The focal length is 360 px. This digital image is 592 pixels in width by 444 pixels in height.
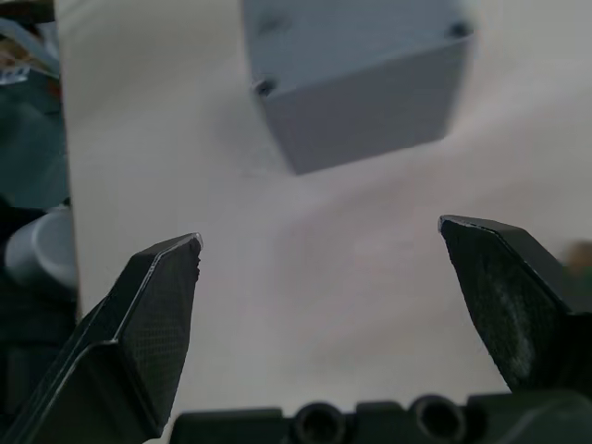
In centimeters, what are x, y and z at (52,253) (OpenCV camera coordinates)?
(-21.5, 3.0, 31.5)

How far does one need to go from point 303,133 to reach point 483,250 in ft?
0.289

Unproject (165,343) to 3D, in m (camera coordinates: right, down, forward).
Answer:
(-0.027, 0.025, 0.073)

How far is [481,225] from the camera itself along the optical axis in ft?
0.272

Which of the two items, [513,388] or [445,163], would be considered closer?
[513,388]

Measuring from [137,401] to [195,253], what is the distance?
42mm

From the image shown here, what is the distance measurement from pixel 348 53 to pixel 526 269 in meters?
0.091

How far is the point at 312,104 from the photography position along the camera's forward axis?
0.132 m

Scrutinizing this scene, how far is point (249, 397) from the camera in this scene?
0.134m

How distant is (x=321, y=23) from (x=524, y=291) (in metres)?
0.111

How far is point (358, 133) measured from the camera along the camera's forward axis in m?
0.153

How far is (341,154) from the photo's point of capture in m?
0.166

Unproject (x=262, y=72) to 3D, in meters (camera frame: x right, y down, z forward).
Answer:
(-0.012, -0.051, 0.126)

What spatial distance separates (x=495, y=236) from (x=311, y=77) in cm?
8.0

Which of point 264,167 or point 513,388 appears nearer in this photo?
point 513,388

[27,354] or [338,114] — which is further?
[27,354]

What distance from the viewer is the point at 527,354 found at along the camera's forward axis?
0.219 feet

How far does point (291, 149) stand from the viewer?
0.513 ft

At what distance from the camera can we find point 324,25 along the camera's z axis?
5.11 inches

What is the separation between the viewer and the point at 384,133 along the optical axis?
0.511 feet

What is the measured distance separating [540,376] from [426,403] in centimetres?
2.7

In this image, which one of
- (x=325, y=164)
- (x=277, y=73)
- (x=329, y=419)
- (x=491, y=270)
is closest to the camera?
(x=329, y=419)

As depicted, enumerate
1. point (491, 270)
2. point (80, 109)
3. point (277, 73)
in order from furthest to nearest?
1. point (80, 109)
2. point (277, 73)
3. point (491, 270)
